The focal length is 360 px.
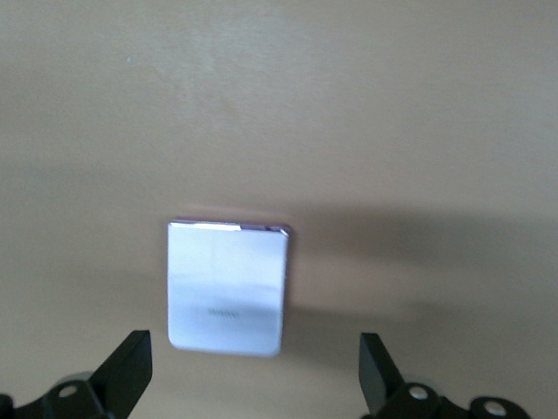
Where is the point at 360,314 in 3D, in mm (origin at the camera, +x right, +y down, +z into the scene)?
(53, 68, 230)

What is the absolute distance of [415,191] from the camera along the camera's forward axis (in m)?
0.214

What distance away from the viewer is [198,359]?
24.8 centimetres

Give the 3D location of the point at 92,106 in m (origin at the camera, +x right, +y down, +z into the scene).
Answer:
(-0.120, -0.066, 0.229)

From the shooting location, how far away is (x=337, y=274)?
8.97 inches

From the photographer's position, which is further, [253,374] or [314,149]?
[253,374]

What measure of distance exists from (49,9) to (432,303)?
0.998 feet

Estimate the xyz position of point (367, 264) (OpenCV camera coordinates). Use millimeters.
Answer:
(57, 35, 225)

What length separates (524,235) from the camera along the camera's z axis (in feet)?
0.692

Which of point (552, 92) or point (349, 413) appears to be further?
point (349, 413)

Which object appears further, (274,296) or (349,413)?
(349,413)

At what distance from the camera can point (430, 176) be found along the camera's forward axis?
0.212 meters

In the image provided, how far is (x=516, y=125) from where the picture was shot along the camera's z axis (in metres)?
0.202

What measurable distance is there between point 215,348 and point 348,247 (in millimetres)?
108

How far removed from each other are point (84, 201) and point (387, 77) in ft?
0.687

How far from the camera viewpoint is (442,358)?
22.9cm

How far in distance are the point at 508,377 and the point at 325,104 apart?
0.211 metres

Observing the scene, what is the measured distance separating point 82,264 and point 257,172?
0.456ft

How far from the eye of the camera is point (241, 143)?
0.727 feet

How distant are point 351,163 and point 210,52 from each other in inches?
4.29

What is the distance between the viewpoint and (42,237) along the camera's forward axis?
24.6cm
